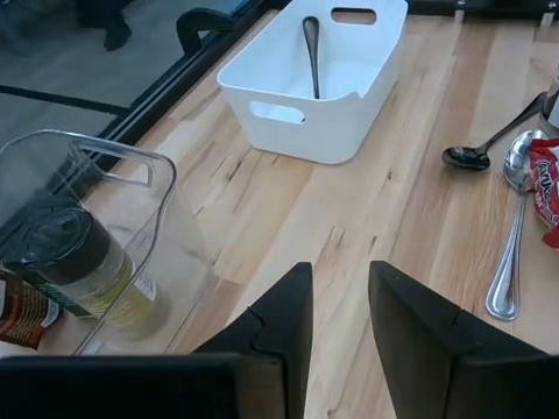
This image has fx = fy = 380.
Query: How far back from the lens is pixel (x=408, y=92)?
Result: 42.6 cm from the camera.
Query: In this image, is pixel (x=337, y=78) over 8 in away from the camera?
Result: yes
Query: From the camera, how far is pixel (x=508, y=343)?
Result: I'd say 5.8 cm.
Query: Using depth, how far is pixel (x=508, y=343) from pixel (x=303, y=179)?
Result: My estimate is 31.7 cm.
